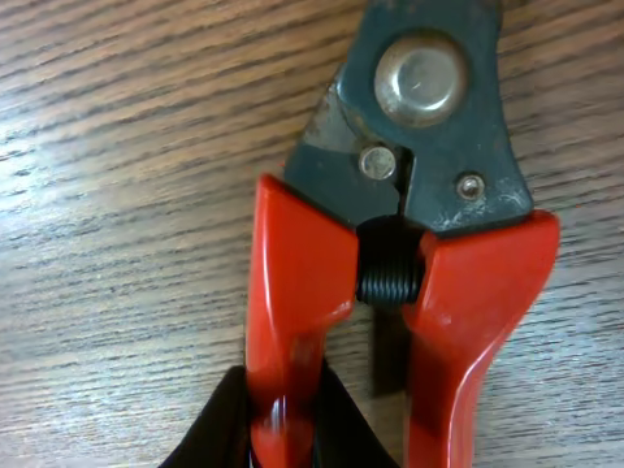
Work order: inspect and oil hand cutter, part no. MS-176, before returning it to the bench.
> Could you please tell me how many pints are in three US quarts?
There are six US pints in three US quarts.
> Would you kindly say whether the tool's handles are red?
Yes, the tool's handles are red.
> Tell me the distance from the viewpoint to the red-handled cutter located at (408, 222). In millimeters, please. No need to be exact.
78 mm
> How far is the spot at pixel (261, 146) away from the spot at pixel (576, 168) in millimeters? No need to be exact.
59 mm
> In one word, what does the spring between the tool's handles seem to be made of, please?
Metal
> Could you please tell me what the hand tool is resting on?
A wood-grain surface
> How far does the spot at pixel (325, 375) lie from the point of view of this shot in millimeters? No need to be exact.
86 mm
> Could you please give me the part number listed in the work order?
The part number listed is MS-176.
